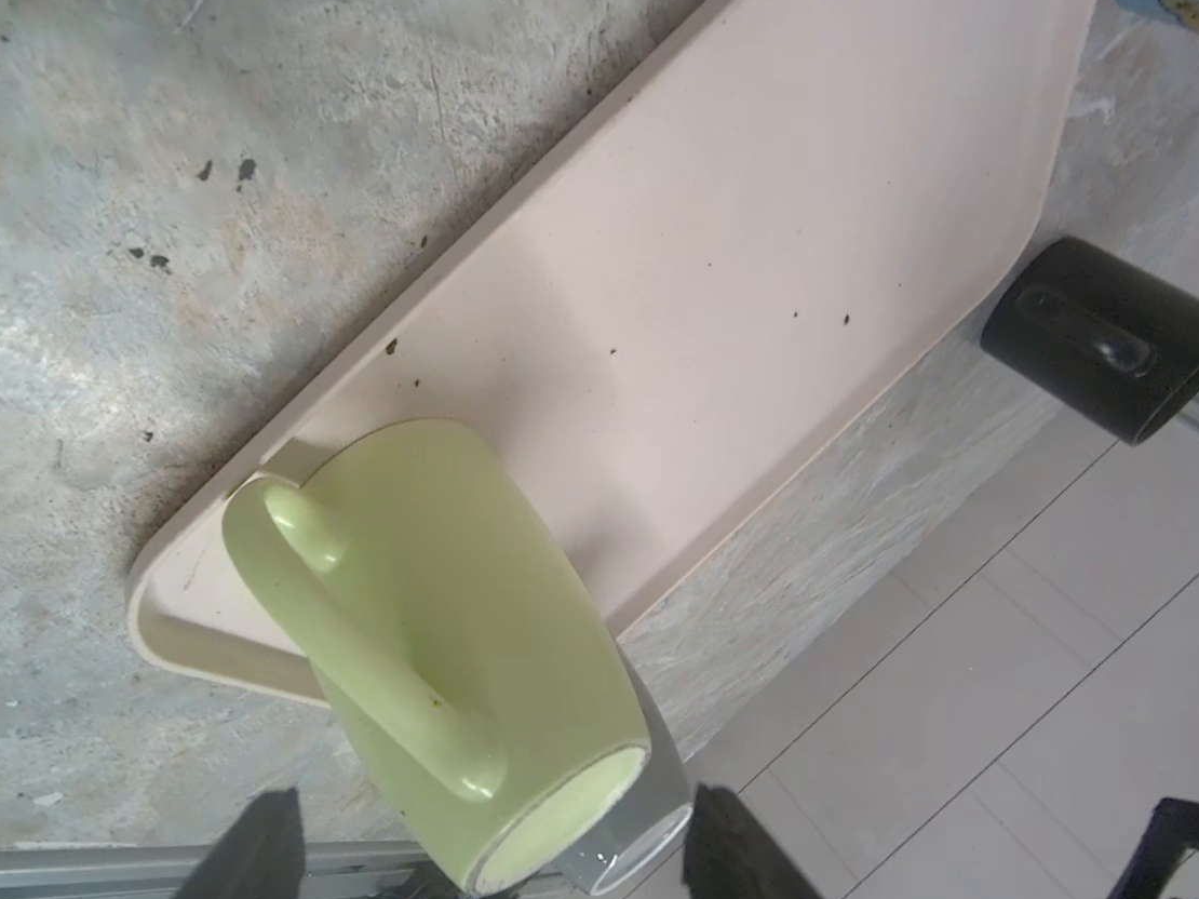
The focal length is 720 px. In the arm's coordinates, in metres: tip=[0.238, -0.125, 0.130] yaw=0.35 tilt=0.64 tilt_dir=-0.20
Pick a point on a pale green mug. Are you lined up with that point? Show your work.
Pale green mug: at (405, 564)
Going straight down, the gripper lands at: (201, 306)
Offset right in the image: about 0.022 m
Offset up in the image: about -0.058 m
Image right, in the arm's axes = (cos(yaw), sin(yaw)) = (cos(0.35), sin(0.35)) = (0.939, 0.343)
Image up, in the arm's axes = (-sin(yaw), cos(yaw)) = (-0.343, 0.939)
Move = offset right * image right + offset up * image up = 0.022 * (0.939, 0.343) + (-0.058) * (-0.343, 0.939) = (0.041, -0.047) m
New position = tip + move = (0.238, -0.125) + (0.041, -0.047) = (0.279, -0.172) m
Length of the move = sqrt(0.041^2 + (-0.047)^2) = 0.062 m
Lined up (within 0.02 m)? 0.062 >= 0.02, so no
